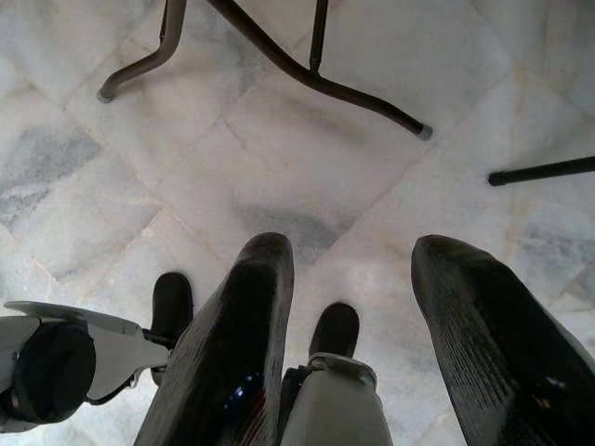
I'm checking: point column 27, row 360 further than 20 centimetres from the camera? Format: JSON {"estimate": true}
What's the as-the-crow-flies distance from point column 480, row 106 to point column 197, row 205 in cm? Format: JSON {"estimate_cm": 53.9}
camera to point column 554, row 97 distance pls
Report lengths in cm. Format: JSON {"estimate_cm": 65.7}
Check whether the distance from the camera to the floor at pixel column 278, row 122 exceeds 40 centimetres. Format: JSON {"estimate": true}
Let me check the distance from the floor at pixel column 278, row 122 to point column 27, row 360. Report lengths in cm. Format: JSON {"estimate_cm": 52.0}
Find the distance between point column 92, row 280 and the camera. Report lengths in cm. Format: JSON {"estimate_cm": 69.2}
Estimate, in the real 3D scene, the distance from point column 542, row 196 to point column 205, row 194. Report lengths in cm. Format: JSON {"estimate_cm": 58.8}
